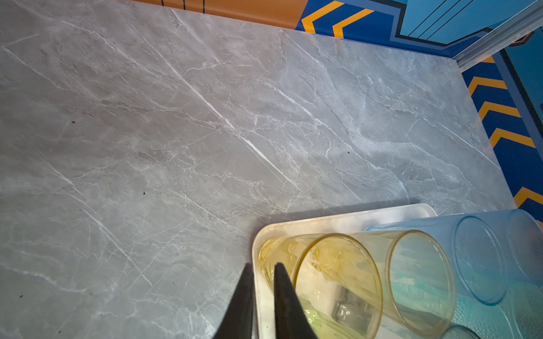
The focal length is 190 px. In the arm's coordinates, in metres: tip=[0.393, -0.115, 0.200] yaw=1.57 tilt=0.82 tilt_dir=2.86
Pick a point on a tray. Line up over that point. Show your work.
Tray: at (349, 223)
Where the gripper would land: (223, 247)
Offset right in the picture ≈ 0.211 m
Offset up in the picture ≈ 0.032 m
Picture right, in the arm's axes = (cos(yaw), sin(yaw)) = (cos(1.57), sin(1.57)) = (0.001, 1.000)
Picture up, in the arm's axes = (-sin(yaw), cos(yaw)) = (-1.000, 0.001)
Move = offset right × picture right + offset up × picture up = 0.211 × (0.001, 1.000) + 0.032 × (-1.000, 0.001) = (-0.032, 0.211) m
Goal = tip + move = (0.393, -0.115) + (-0.032, 0.211) = (0.361, 0.096) m
Length of the move = √((-0.032)² + 0.211²) = 0.213 m
Lined up already (within 0.02 m)? 0.213 ≥ 0.02, so no
